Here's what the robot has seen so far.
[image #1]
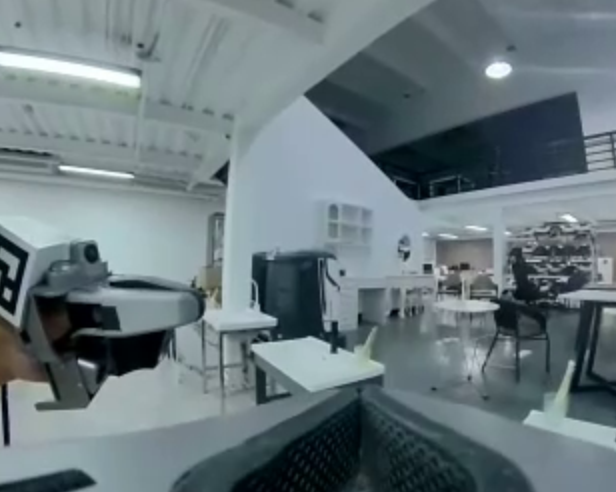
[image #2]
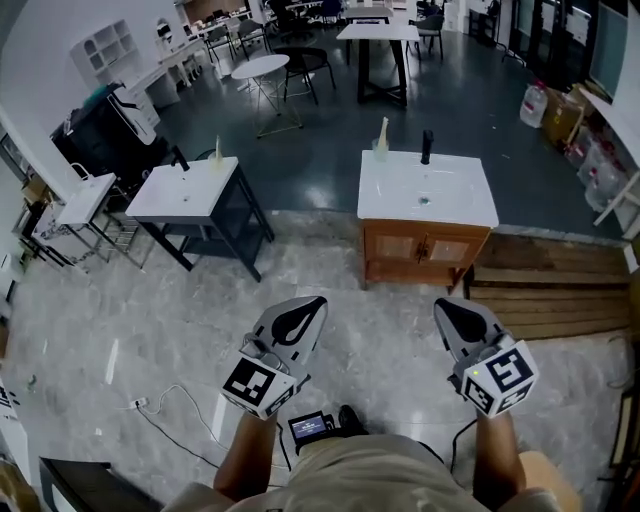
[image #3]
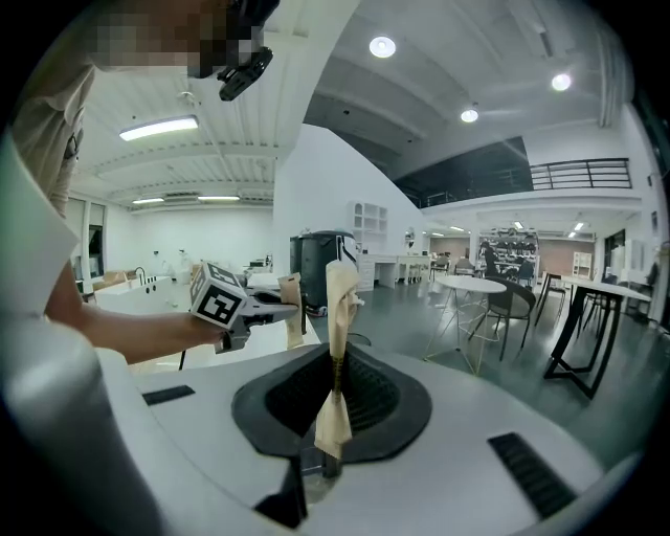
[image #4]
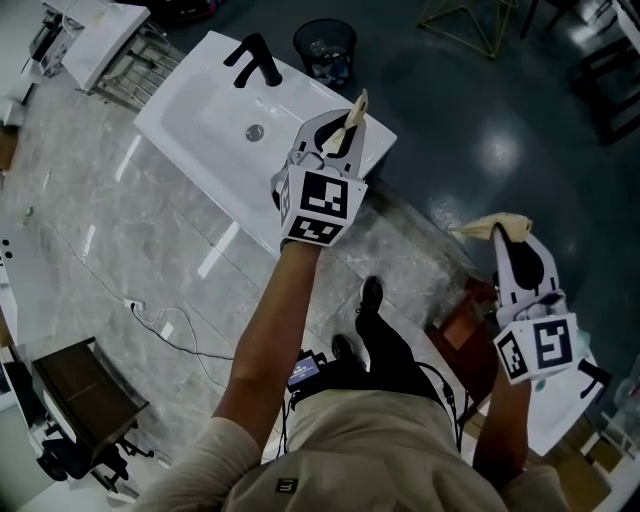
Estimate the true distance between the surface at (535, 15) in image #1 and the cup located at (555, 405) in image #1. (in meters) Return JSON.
{"answer_m": 7.26}
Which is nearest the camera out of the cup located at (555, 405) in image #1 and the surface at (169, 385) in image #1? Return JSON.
{"answer": "cup located at (555, 405) in image #1"}
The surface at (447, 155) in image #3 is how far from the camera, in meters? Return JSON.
{"answer_m": 4.86}
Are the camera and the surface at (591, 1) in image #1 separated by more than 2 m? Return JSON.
{"answer": true}
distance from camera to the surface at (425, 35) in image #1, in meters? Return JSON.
{"answer_m": 5.67}
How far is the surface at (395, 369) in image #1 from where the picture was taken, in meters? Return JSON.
{"answer_m": 2.64}
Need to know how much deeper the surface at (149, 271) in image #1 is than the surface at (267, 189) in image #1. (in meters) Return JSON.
{"answer_m": 1.70}
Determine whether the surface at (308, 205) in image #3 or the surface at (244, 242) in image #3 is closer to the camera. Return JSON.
{"answer": "surface at (308, 205) in image #3"}
